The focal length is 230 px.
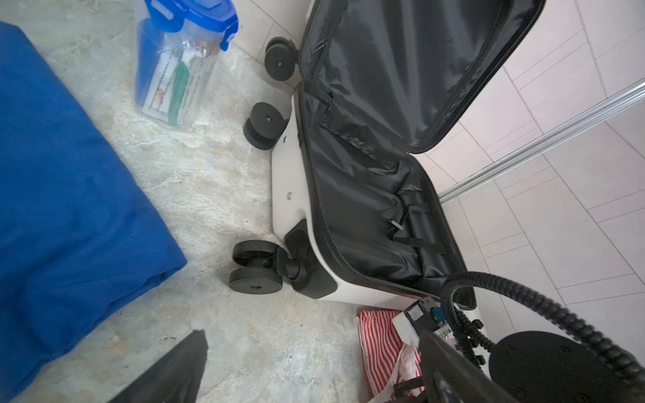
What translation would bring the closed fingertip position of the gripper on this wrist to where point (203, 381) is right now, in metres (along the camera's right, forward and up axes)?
(-0.097, 0.108, -0.089)

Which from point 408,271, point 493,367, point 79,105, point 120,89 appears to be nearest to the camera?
point 493,367

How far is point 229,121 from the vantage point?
1.192 ft

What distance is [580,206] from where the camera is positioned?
617 mm

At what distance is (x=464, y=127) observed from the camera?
0.69m

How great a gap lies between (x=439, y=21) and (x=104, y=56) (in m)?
0.53

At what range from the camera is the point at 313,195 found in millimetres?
232

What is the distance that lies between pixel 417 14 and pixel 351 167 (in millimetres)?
277

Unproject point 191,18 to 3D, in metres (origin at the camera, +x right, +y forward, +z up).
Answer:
(-0.104, 0.195, 0.157)

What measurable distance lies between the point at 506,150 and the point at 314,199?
0.85m

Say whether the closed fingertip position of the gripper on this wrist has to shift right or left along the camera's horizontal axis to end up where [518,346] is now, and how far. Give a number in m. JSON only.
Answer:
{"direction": "right", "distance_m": 0.159}

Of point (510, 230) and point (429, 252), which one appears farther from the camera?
point (510, 230)

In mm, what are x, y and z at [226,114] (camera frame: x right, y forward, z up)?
(-139, 367, 150)

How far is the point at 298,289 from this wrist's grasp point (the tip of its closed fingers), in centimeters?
16.7

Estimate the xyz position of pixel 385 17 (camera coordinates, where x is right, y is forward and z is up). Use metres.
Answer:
(0.129, 0.397, 0.322)

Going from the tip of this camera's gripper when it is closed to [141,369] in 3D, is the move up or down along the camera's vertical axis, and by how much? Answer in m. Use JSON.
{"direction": "down", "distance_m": 0.067}

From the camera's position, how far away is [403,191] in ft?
1.77

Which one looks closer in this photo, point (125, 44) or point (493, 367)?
point (493, 367)

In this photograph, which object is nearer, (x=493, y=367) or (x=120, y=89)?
(x=493, y=367)

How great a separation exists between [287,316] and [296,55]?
41.6 centimetres

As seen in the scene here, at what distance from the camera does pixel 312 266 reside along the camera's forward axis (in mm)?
246

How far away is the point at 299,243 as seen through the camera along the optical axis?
0.27 metres

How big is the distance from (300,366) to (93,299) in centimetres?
20.4

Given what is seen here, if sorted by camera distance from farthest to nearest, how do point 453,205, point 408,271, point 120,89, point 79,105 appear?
point 453,205
point 408,271
point 120,89
point 79,105

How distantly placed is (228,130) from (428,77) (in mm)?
412

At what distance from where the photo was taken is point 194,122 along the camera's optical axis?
1.060 ft

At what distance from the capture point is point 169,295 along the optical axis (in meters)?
0.21
